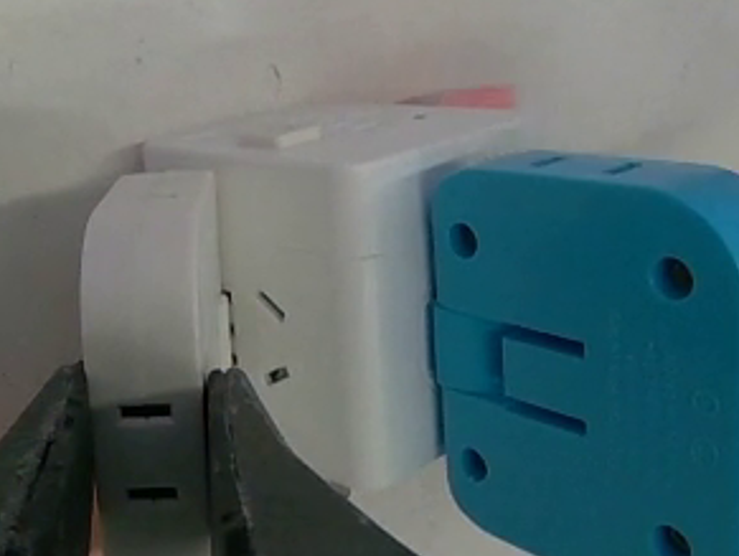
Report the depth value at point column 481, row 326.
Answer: Along the camera's viewing axis, point column 481, row 326 is 0.166 m out.
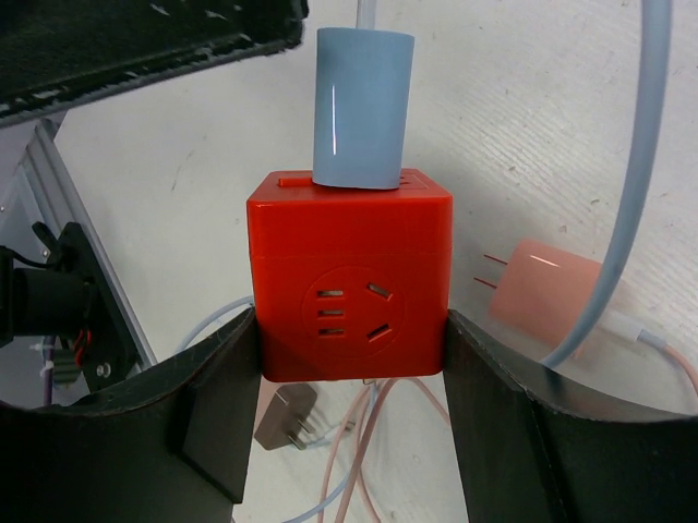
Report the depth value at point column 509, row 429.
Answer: Along the camera's viewing axis, point column 509, row 429 is 0.081 m out.
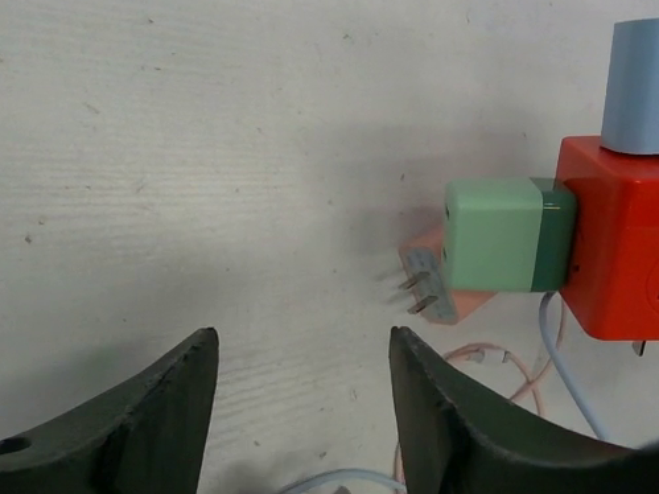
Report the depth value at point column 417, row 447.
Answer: Along the camera's viewing axis, point column 417, row 447 is 0.107 m out.
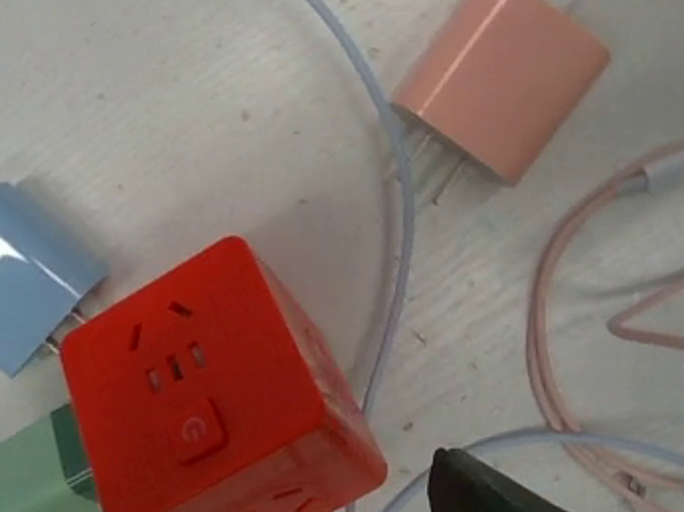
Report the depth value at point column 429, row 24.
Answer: Along the camera's viewing axis, point column 429, row 24 is 0.236 m out.
